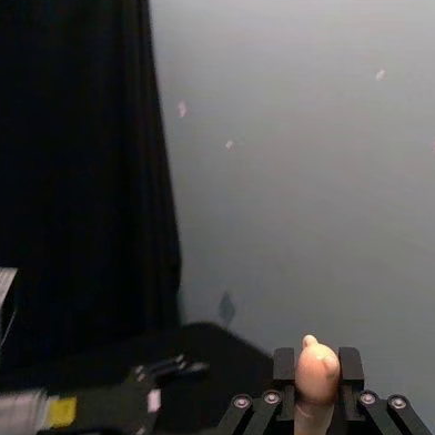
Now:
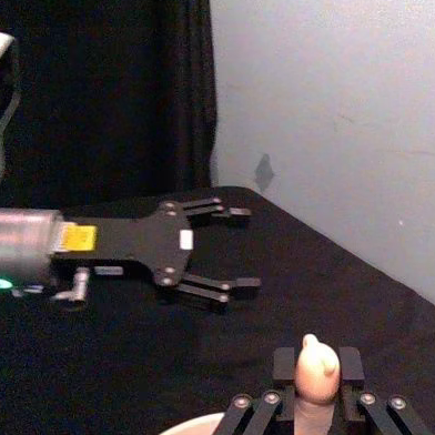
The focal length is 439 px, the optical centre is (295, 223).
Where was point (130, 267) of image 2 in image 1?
[105, 433]
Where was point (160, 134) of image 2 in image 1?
[129, 280]
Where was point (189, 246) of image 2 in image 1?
[157, 405]
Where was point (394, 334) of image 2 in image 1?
out of view
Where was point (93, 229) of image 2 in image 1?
[73, 401]
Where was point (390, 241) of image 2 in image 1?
hidden
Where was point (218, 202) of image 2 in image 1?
[181, 359]
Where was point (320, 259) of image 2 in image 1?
hidden
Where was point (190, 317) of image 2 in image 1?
out of view
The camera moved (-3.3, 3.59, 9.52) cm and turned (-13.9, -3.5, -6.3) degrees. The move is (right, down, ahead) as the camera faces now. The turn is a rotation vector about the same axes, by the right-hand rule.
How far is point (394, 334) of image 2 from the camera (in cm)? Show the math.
In image 1: out of view, so can't triangulate
Depth ≈ 45.6 cm
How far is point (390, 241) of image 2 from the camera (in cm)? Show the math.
In image 1: hidden, so can't triangulate
Depth ≈ 56.5 cm
